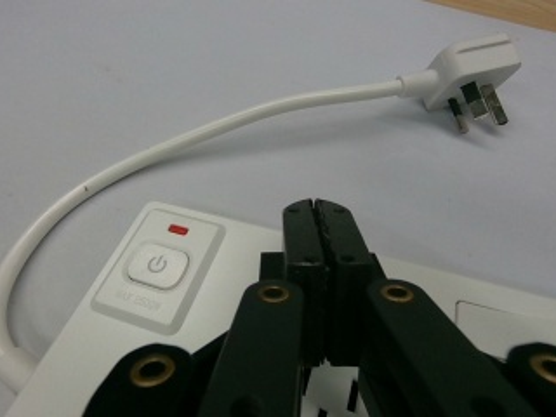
How far is the plug at pixel (473, 70) away from the white power strip at pixel (200, 287)? -> approx. 14.6 centimeters
Determine whether the plug at pixel (473, 70) or the white power strip at pixel (200, 287) is closer to the camera. -> the white power strip
Find the depth of pixel (113, 155). -> approx. 18.2 centimeters
Find the distance between pixel (82, 223) and the camera. -> approx. 15.8 centimeters
